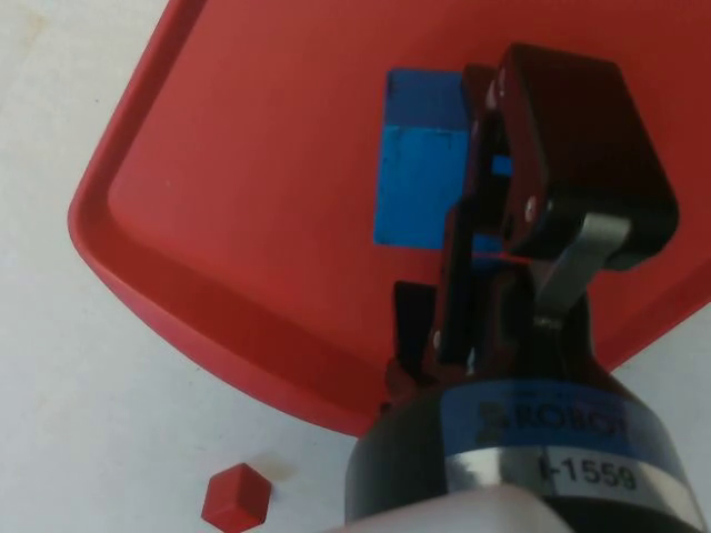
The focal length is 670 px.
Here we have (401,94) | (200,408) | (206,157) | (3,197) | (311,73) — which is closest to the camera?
(401,94)

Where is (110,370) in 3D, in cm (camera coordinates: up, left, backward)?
(-5.2, 14.0, -38.6)

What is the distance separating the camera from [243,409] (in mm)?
401

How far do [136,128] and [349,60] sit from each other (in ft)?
0.309

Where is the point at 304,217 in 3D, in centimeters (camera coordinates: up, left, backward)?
(2.8, 2.4, -30.9)

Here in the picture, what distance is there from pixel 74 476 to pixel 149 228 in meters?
0.226

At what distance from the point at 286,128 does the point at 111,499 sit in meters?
0.319

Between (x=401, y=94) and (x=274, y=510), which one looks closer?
(x=401, y=94)

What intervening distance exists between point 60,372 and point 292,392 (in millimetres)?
144

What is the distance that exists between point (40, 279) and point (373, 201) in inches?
6.98

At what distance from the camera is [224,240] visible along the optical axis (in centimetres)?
32.0

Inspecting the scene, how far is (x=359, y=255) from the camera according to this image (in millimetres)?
321

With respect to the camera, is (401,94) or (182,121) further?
(182,121)

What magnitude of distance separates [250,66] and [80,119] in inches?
3.14

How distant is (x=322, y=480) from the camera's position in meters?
0.442

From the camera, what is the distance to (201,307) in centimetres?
32.9

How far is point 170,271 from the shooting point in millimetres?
327

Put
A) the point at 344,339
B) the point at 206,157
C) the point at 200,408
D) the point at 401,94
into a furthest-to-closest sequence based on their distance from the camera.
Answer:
the point at 200,408, the point at 344,339, the point at 206,157, the point at 401,94

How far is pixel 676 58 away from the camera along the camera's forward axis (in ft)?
0.831

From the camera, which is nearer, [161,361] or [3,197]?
[3,197]

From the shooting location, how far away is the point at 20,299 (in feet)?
1.165

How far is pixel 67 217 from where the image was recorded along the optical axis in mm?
320

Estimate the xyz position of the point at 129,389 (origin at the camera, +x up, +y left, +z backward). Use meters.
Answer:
(-0.064, 0.133, -0.396)
